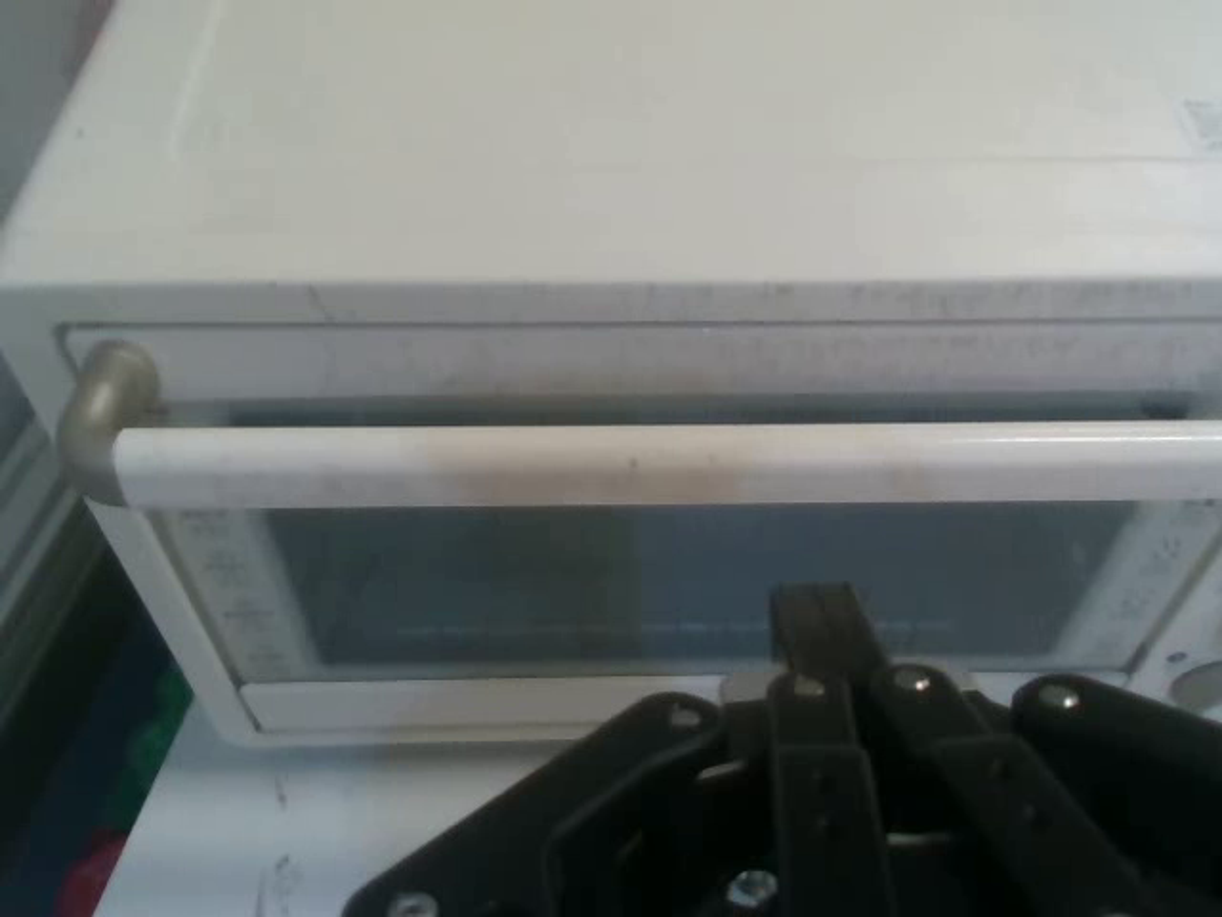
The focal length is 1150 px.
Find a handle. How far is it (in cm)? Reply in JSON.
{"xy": [652, 465], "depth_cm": 31.8}
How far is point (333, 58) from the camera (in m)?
0.40
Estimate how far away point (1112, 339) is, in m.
0.35
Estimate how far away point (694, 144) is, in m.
0.38
